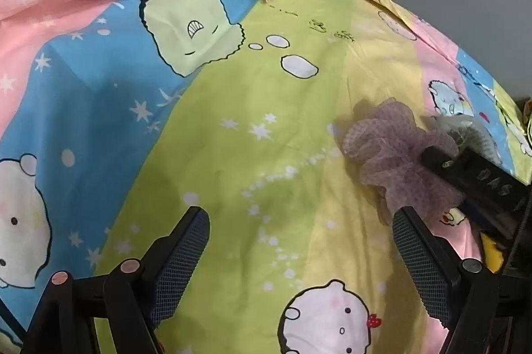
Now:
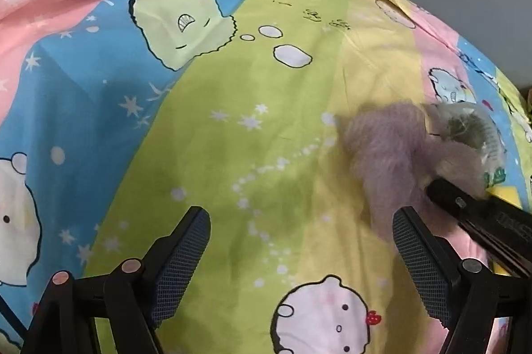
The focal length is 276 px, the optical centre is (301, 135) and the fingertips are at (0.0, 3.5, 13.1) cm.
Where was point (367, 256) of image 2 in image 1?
[368, 261]
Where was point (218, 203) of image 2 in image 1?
[229, 210]
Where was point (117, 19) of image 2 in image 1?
[128, 22]
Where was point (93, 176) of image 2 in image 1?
[103, 179]
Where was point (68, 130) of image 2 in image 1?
[78, 133]
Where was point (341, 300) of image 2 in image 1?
[344, 304]
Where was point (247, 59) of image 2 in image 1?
[255, 68]
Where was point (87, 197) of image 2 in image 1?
[96, 200]
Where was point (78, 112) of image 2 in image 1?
[88, 115]
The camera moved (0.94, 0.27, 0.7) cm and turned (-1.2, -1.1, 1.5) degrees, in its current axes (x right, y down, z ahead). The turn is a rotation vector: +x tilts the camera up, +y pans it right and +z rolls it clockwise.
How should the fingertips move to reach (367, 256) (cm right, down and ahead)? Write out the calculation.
Match in image 1: (368, 261)
Lens distortion: too large to triangulate
Estimated depth ≈ 17.5 cm
Right of the camera ≈ 4.6 cm
Down from the camera ≈ 8.5 cm
From the fingertips = (right, down, depth) − fingertips = (4.6, 8.5, 17.5) − (0.0, 3.5, 13.1) = (4.6, 5.0, 4.4) cm
Between the fingers? no
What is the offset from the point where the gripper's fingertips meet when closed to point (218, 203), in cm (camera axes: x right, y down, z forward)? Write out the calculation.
Match in image 1: (229, 210)
Lens distortion: small
Corrected for the turn = (229, 210) rotated by (1.2, 1.1, -1.5) degrees = (237, 205)
Parallax in x = 237 − 218 = 19 px
Pixels from centre = 237 − 301 = -64 px
Depth = (focal length × move right − pixels from centre × move ahead) ÷ parallax = (276 × 0.94 − (-64) × 0.7) ÷ 19 = (259.44 − (-44.8)) ÷ 19 = 304.24 ÷ 19 = 16.0 cm
Right of the camera ≈ -5.1 cm
Down from the camera ≈ 4.2 cm
From the fingertips = (right, down, depth) − fingertips = (-5.1, 4.2, 16.0) − (0.0, 3.5, 13.1) = (-5.1, 0.7, 2.9) cm
Between the fingers? no
